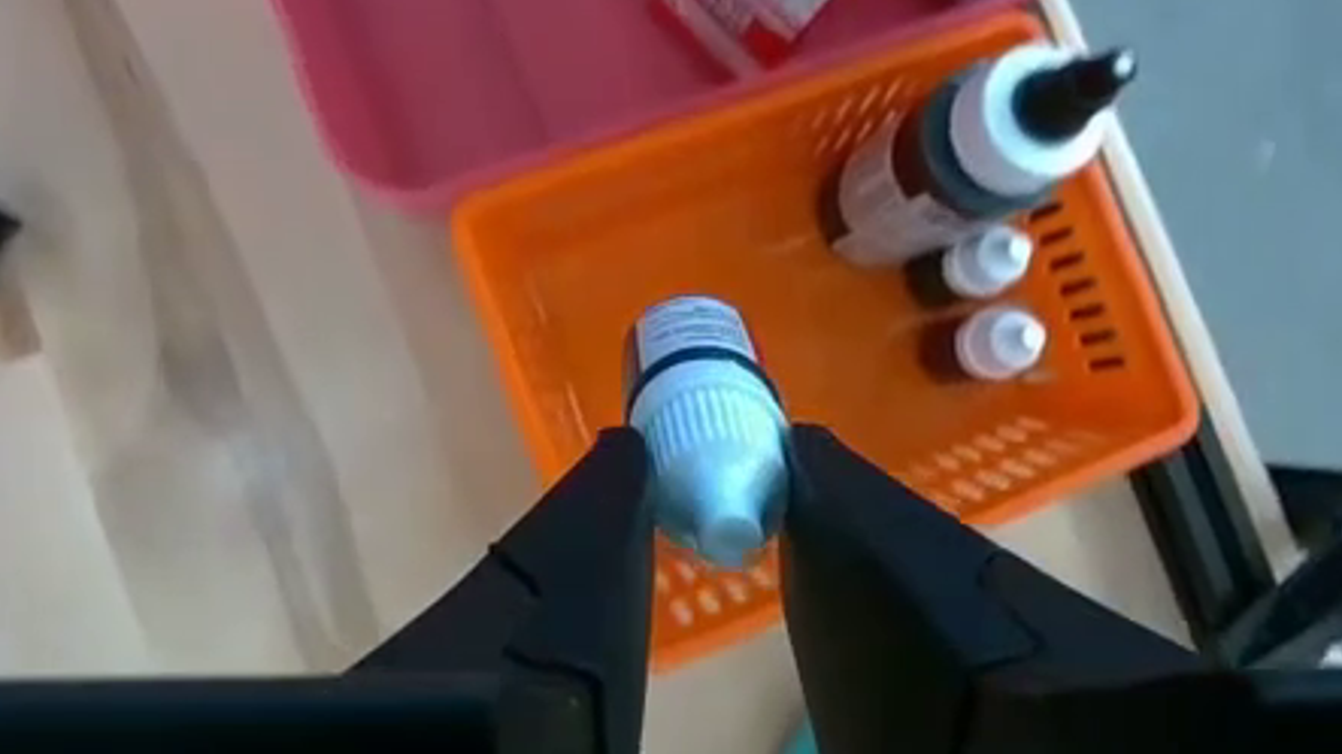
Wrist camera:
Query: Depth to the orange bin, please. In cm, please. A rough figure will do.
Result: Measured from the camera, the orange bin is 27 cm away.
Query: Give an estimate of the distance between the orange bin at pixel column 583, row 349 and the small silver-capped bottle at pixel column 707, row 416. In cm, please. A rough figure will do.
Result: A string stretched from the orange bin to the small silver-capped bottle would measure 17 cm.
